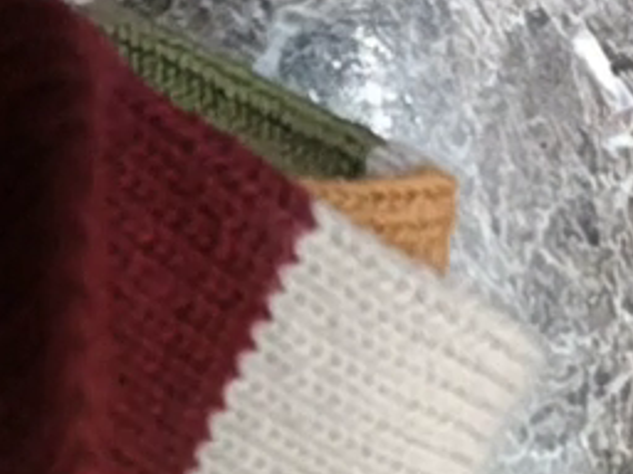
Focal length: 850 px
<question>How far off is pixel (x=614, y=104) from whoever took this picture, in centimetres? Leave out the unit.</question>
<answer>10.4</answer>
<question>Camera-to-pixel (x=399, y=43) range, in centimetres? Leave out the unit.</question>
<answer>9.7</answer>
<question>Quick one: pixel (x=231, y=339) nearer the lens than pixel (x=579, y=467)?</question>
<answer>Yes</answer>
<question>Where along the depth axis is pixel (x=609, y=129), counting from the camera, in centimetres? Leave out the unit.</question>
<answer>10.4</answer>
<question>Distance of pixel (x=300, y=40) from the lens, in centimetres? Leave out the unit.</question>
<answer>9.4</answer>
